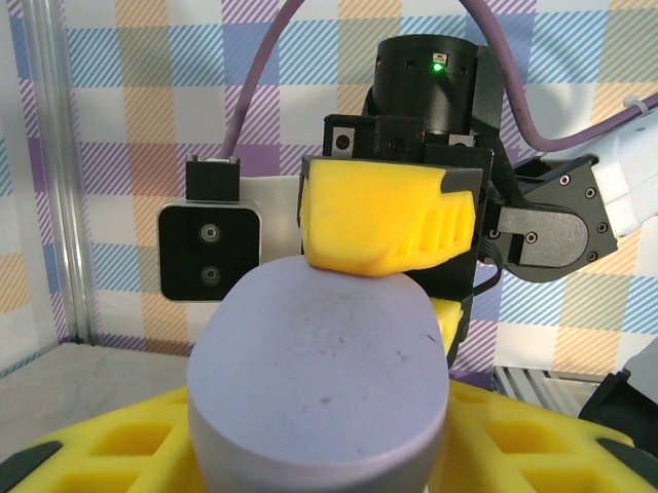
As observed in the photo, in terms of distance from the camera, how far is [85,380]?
579 millimetres

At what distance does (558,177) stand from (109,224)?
70.6 centimetres

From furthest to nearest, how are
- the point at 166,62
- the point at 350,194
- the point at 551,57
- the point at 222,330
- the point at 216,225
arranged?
the point at 166,62, the point at 551,57, the point at 216,225, the point at 350,194, the point at 222,330

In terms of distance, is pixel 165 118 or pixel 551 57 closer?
pixel 551 57

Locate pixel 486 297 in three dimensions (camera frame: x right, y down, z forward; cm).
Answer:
(25.3, 7.7, 62.3)

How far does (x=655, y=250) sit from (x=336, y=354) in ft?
2.292

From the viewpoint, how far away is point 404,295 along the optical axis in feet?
0.251

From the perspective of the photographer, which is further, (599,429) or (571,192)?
(571,192)

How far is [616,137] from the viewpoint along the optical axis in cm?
23.1

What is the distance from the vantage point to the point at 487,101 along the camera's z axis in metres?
0.217

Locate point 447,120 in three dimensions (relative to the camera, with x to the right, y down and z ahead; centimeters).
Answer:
(6.5, -6.6, 21.0)

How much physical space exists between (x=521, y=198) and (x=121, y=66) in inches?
26.06

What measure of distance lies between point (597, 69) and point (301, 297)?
641 millimetres

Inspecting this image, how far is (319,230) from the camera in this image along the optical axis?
86 mm

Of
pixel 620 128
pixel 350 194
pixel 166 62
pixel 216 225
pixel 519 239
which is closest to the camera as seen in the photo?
pixel 350 194

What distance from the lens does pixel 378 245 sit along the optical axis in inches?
3.29

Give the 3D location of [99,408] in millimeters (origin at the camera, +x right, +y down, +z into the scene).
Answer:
(-290, 208, 517)

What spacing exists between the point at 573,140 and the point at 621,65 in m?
0.412

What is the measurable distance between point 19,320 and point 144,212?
0.846 ft

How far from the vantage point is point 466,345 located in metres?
0.644

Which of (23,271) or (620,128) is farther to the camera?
(23,271)

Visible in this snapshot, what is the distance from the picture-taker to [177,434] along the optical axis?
0.206 feet

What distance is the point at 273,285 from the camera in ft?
0.250
